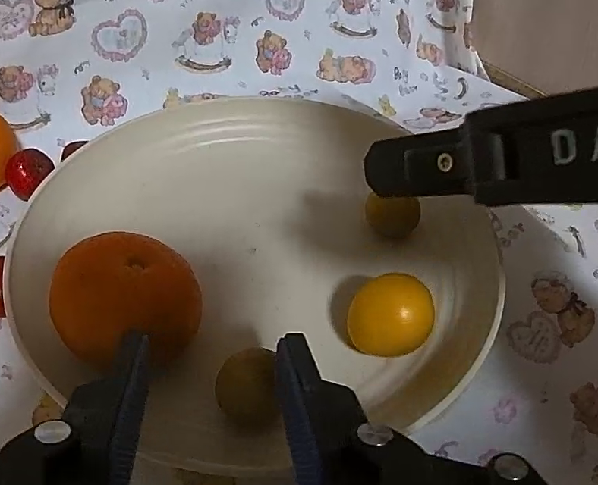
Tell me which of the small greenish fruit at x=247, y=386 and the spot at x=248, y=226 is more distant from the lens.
spot at x=248, y=226
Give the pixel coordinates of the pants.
no pants in view
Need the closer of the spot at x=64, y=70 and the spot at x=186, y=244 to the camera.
spot at x=186, y=244
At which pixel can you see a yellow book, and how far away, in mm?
not in view
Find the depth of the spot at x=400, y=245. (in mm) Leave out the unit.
203
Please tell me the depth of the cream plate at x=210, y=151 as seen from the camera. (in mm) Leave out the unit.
232
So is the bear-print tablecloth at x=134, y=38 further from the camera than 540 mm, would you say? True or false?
false
